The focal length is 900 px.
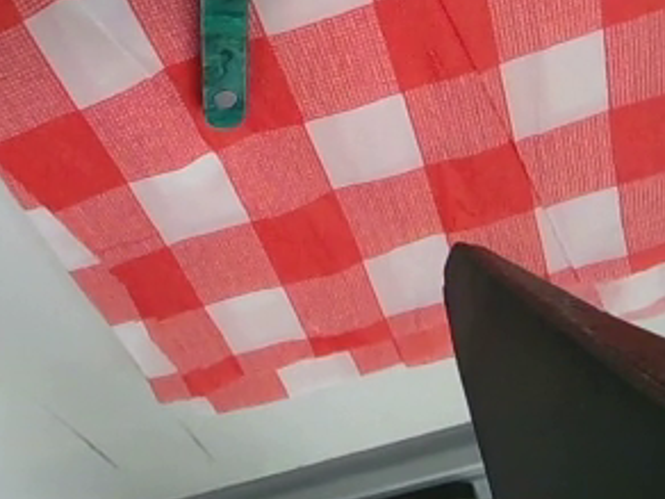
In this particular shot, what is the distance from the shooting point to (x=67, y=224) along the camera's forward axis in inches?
10.40

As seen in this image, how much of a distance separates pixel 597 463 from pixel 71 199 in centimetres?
19.0

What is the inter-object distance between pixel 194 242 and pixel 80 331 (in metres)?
0.06

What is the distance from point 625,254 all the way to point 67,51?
7.77 inches

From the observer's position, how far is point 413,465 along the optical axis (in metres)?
0.43

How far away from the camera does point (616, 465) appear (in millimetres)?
97

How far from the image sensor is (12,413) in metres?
0.35

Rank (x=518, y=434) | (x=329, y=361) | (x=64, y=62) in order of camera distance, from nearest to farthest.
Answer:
(x=518, y=434), (x=64, y=62), (x=329, y=361)

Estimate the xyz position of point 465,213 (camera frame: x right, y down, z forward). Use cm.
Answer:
(4.1, -1.2, 29.1)

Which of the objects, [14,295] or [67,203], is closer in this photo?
[67,203]

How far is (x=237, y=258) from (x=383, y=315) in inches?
2.43

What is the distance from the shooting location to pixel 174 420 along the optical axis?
37.1 cm

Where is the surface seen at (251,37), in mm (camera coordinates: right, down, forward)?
(-21, -54, 226)

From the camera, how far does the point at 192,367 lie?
33.0 cm

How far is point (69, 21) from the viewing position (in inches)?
8.27

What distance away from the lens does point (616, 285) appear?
1.073 ft

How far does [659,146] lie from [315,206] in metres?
0.10

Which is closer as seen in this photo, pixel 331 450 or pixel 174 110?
pixel 174 110

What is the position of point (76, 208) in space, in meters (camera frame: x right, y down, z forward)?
(-0.076, -0.012, 0.260)

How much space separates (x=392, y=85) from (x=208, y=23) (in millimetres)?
58

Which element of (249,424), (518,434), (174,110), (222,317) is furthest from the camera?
(249,424)

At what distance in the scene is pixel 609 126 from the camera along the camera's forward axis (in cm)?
27.2
